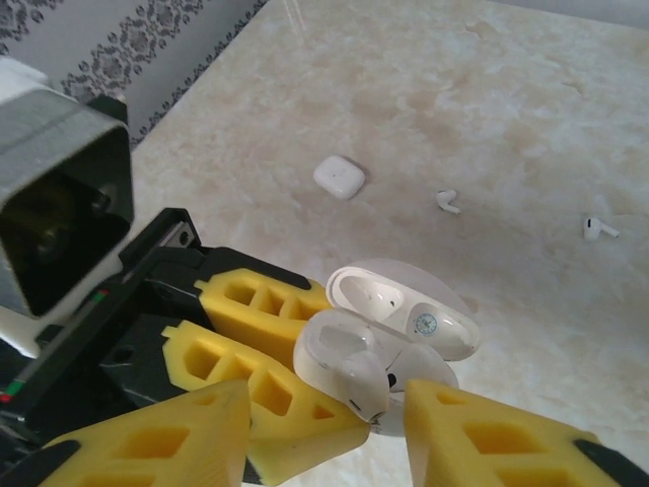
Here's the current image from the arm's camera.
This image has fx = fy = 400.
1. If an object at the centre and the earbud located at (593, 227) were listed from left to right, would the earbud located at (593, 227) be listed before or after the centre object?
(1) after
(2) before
1
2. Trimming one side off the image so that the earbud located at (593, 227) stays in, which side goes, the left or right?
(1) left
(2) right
1
